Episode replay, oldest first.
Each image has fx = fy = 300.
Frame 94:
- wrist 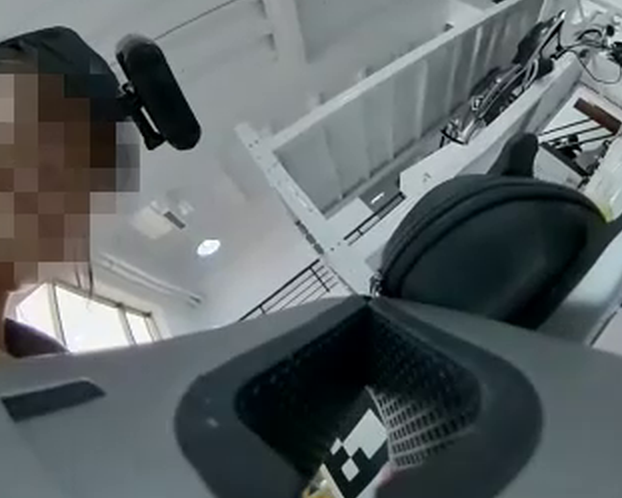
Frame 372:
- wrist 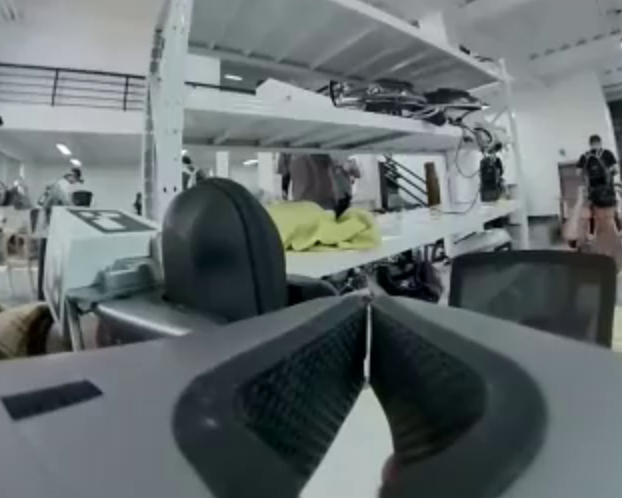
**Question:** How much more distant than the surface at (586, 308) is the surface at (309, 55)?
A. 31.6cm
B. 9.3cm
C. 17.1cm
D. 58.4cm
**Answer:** D.

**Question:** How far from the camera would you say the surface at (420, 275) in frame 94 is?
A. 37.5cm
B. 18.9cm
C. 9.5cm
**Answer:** C.

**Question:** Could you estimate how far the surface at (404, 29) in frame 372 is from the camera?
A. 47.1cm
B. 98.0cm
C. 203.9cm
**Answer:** B.

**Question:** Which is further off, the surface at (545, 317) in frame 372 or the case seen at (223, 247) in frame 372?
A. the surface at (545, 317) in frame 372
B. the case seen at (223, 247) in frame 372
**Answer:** A.

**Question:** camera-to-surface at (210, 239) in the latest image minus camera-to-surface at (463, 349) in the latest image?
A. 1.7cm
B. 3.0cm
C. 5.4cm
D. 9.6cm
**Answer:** C.

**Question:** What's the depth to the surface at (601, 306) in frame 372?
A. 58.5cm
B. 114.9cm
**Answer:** A.

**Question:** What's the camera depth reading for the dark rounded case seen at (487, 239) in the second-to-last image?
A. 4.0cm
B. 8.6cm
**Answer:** B.

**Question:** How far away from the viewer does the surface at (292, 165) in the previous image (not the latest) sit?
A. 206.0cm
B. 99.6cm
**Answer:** B.

